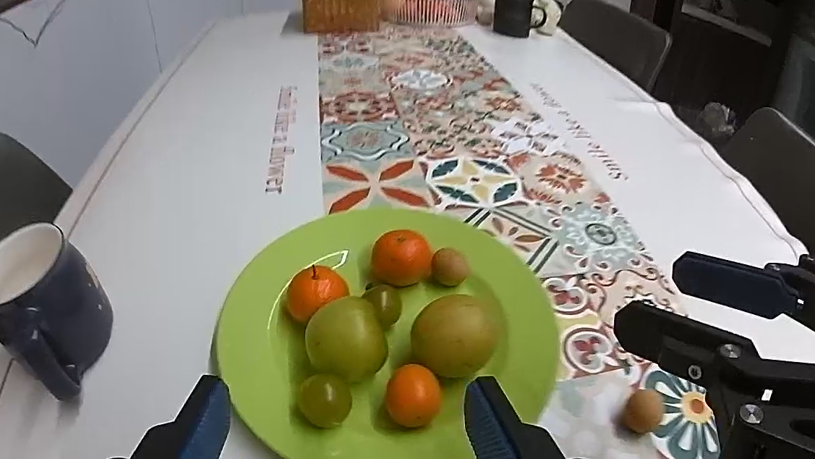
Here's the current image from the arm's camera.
Which of the pink basket and the green apple is the camera farther from?
I think the pink basket.
Quick one: is the green apple under 70 mm wide?
yes
For my depth test, please say which of the black mug at 517,14 and the yellow pear is the farther object.
The black mug is further away.
Of the wicker box and the small brown fruit, which sits deeper in the scene?
The wicker box is further.
